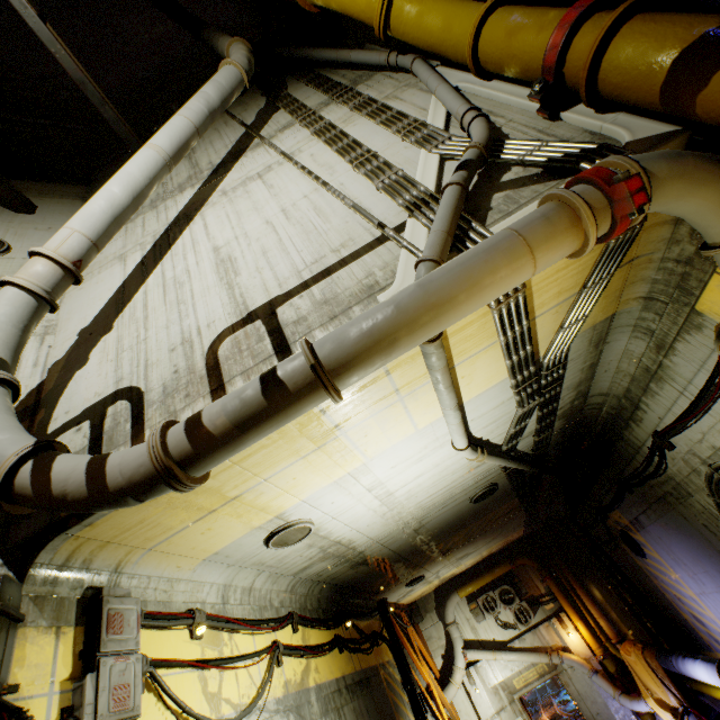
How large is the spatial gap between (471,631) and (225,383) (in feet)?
60.0

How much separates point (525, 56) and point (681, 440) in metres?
6.62

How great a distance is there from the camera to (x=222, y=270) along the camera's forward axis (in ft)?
17.8

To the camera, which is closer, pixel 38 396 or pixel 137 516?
pixel 137 516

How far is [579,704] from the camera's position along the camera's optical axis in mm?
14094

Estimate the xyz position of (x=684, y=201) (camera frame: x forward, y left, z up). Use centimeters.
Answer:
(313, -282, 137)

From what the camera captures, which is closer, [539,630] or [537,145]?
[537,145]

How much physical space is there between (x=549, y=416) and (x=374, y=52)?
8.26 meters

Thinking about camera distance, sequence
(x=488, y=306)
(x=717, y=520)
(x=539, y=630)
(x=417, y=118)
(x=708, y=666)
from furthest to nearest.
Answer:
(x=539, y=630)
(x=708, y=666)
(x=717, y=520)
(x=417, y=118)
(x=488, y=306)

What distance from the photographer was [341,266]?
4.53 m

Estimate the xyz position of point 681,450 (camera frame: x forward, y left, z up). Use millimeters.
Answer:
(6496, -5796, -1634)

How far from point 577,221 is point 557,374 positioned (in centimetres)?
352

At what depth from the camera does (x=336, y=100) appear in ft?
24.7

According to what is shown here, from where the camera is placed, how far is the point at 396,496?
7.02 m

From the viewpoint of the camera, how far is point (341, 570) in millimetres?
8938

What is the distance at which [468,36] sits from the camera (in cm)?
529

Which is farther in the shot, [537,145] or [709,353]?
[709,353]

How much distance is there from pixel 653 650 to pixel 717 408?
10172 millimetres

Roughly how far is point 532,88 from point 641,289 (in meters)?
3.10

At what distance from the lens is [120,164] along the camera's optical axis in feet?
35.6

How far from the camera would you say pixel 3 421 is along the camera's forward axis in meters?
3.55

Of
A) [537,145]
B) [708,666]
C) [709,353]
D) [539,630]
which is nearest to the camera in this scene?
[537,145]

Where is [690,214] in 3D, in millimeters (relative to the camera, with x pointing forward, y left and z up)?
(3250, -2981, 1315)
